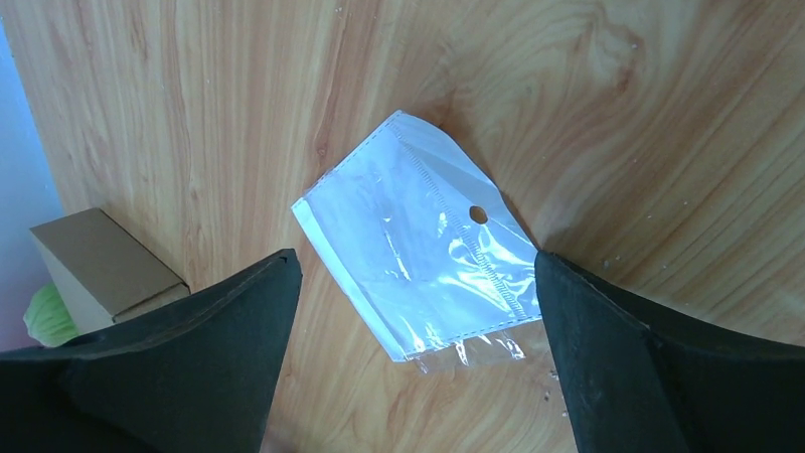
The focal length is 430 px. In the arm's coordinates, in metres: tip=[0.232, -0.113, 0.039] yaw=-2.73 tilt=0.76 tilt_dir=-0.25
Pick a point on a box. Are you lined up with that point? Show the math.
Box: pixel (114, 281)
Where the gripper would land if lowered vertically: (448, 232)
Offset right in the image ≈ -0.336 m
Offset up in the image ≈ -0.142 m
Image right, in the arm's axes = (cos(yaw), sin(yaw)) = (cos(-2.73), sin(-2.73)) = (-0.916, -0.400)
Image up, in the arm's axes = (-sin(yaw), cos(yaw)) = (0.400, -0.916)
Move = offset right · image right + offset up · image up = -0.336 · (-0.916, -0.400) + (-0.142) · (0.400, -0.916) = (0.251, 0.264) m
Goal = tip + move = (0.232, -0.113) + (0.251, 0.264) = (0.483, 0.151) m
Length of the move = √(0.251² + 0.264²) = 0.364 m
Lined up (within 0.02 m)? 0.364 ≥ 0.02, so no
